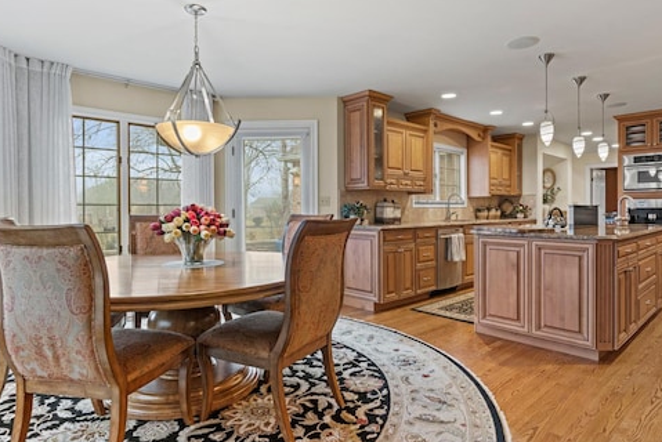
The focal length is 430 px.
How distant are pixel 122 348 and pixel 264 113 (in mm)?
3635

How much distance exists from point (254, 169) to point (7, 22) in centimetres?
256

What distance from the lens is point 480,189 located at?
22.6 feet

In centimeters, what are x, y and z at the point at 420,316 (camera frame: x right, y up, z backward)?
(88, -94, -422)

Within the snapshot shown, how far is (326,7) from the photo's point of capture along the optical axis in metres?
2.79

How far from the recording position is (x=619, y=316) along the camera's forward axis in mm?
3029

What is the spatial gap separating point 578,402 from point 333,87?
3560 mm

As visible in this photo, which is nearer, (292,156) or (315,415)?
(315,415)

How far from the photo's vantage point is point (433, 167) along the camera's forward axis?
604 centimetres

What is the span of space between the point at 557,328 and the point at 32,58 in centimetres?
474

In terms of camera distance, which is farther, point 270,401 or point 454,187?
point 454,187

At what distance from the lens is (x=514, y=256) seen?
11.1ft

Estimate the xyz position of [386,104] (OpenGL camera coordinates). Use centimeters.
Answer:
(65, 136, -503)

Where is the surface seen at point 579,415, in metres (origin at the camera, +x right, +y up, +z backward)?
(1.28, -1.00, -2.22)

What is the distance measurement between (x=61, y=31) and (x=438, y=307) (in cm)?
412

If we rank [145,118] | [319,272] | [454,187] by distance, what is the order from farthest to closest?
[454,187] > [145,118] > [319,272]

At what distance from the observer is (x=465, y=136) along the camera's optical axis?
7006mm

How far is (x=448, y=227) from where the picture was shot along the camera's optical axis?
204 inches

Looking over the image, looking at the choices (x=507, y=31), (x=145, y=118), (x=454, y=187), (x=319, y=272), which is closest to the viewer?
(x=319, y=272)

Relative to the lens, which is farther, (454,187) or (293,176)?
(454,187)

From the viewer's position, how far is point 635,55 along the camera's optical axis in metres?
3.61

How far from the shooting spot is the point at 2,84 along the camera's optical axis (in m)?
3.42

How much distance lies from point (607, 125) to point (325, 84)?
4.72m
